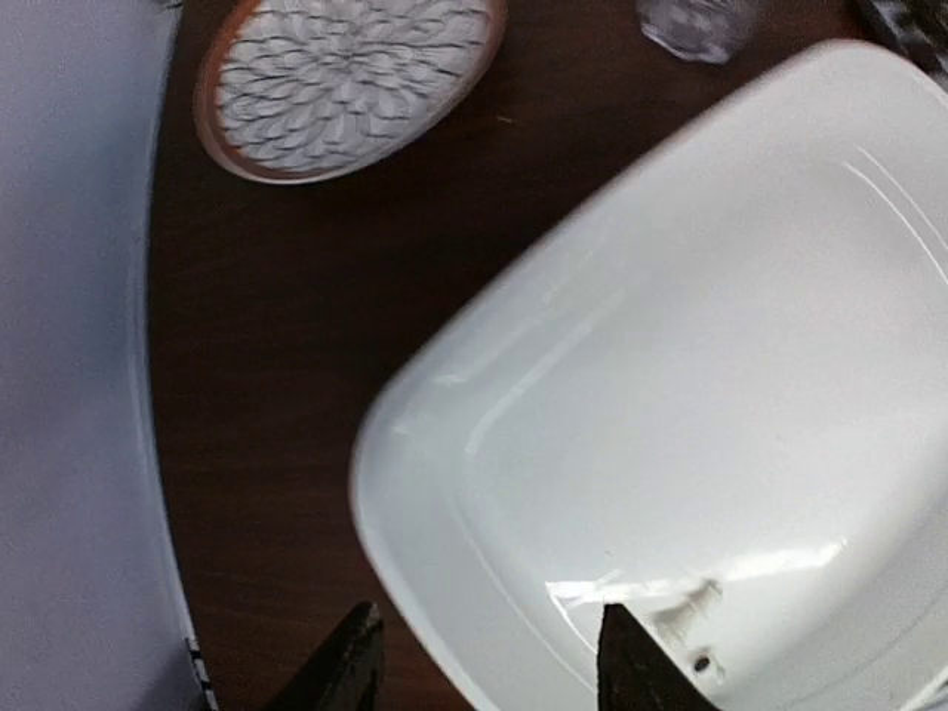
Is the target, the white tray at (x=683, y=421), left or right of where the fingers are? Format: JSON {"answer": "right"}
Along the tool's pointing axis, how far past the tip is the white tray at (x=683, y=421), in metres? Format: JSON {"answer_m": 0.147}
